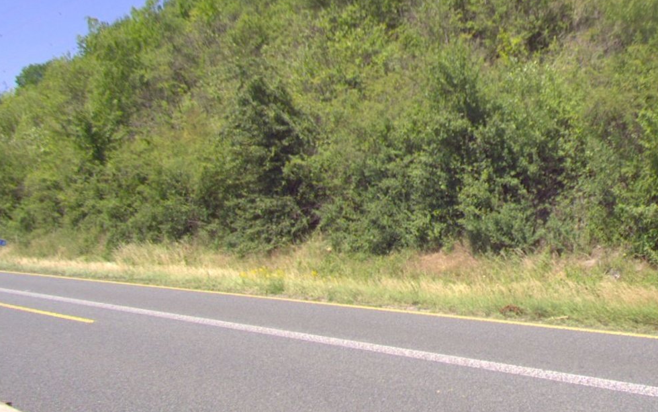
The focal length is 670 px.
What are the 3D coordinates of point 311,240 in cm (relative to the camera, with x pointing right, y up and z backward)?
(-46, -97, -1972)

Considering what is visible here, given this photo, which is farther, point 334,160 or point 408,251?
point 334,160

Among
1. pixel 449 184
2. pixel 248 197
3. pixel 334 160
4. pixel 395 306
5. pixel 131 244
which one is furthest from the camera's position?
pixel 131 244

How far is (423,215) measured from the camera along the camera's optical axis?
16211 millimetres

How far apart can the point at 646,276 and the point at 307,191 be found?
35.0 ft

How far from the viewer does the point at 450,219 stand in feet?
51.6

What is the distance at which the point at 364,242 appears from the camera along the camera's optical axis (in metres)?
17.8

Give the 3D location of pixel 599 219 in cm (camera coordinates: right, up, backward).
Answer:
(548, -26, -1298)

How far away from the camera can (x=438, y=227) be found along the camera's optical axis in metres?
15.7

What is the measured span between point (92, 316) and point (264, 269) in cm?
652

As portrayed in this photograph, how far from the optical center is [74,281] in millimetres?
21087

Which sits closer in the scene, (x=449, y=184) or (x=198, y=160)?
(x=449, y=184)

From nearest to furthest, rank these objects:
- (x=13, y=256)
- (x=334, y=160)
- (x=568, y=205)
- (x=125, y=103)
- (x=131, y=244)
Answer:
(x=568, y=205)
(x=334, y=160)
(x=131, y=244)
(x=13, y=256)
(x=125, y=103)

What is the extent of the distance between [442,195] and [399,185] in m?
1.19

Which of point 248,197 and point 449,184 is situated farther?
point 248,197

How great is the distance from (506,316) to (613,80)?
6.46m

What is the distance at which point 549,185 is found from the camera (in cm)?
1433

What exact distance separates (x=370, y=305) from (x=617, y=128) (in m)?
7.24

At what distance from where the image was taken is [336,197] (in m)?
19.7

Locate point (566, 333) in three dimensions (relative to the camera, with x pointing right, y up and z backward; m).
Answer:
(3.13, -1.64, -8.50)

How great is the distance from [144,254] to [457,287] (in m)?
13.9

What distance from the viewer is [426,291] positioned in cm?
1344

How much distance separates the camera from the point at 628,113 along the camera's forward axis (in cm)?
1230
